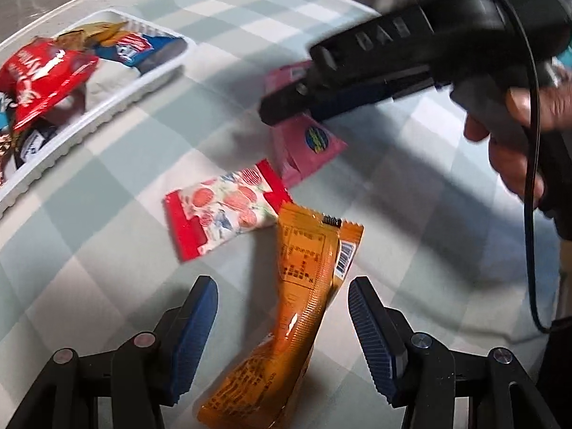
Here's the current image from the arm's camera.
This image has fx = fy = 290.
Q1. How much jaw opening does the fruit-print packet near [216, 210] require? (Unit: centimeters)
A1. Something like 3.5cm.

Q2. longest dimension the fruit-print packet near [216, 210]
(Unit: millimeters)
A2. Around 71mm long.

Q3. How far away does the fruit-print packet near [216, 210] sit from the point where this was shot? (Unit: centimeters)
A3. The camera is 15.5cm from the fruit-print packet near [216, 210].

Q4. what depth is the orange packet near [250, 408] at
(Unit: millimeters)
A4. The depth is 106mm.

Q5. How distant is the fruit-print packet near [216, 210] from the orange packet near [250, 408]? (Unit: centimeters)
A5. They're about 10.2cm apart.

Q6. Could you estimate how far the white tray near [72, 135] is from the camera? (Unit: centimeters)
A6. Approximately 15.5cm.

